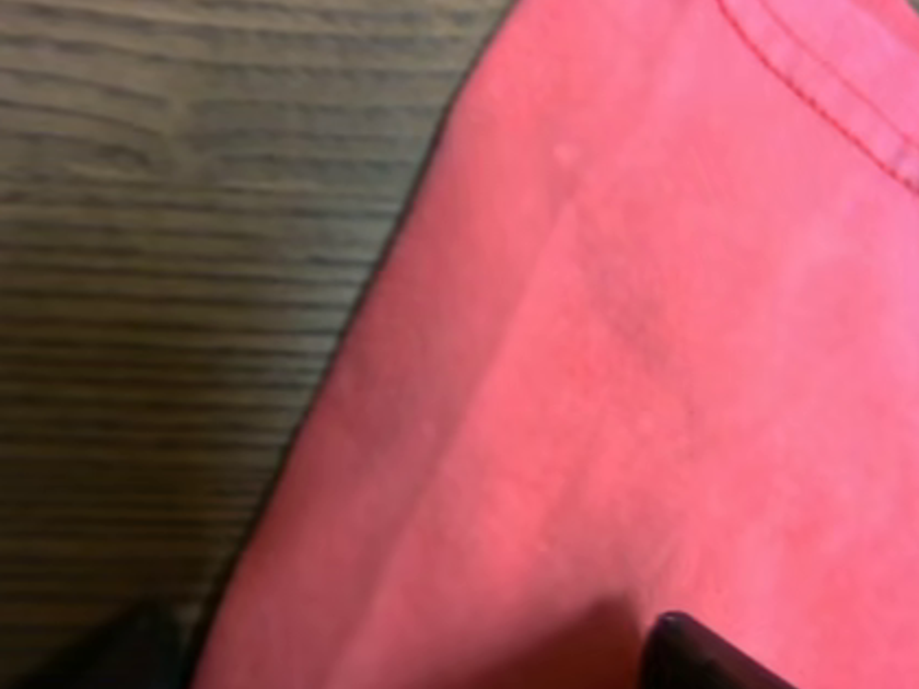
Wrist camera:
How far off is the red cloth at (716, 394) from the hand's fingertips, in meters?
The fingertips are 0.060 meters from the red cloth at (716, 394).

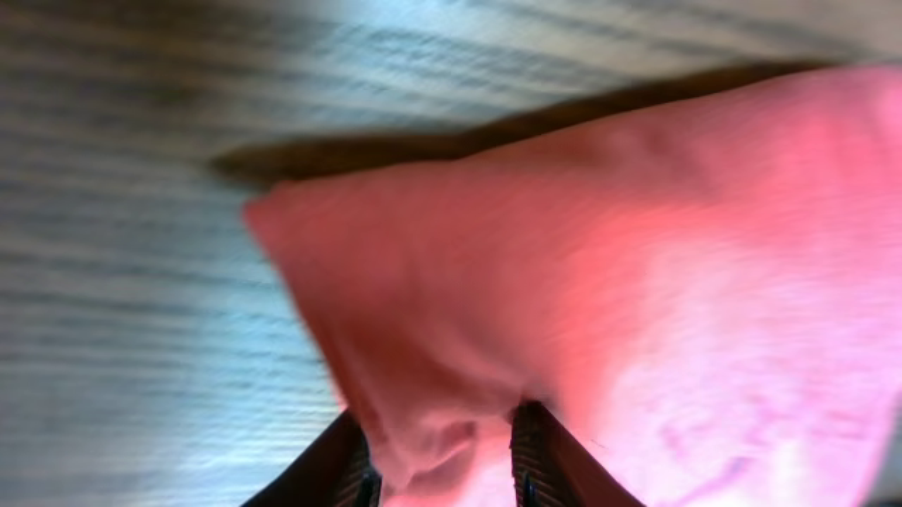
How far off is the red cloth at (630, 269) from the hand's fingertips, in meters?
The fingertips are 0.064 meters from the red cloth at (630, 269).

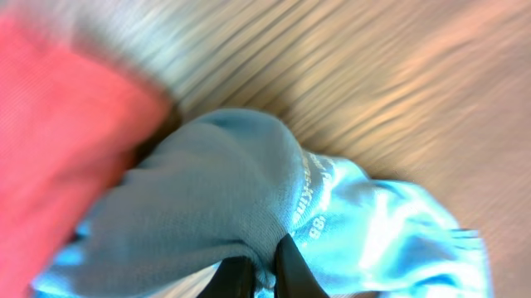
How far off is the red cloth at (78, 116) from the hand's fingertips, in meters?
The fingertips are 0.137 meters from the red cloth at (78, 116).

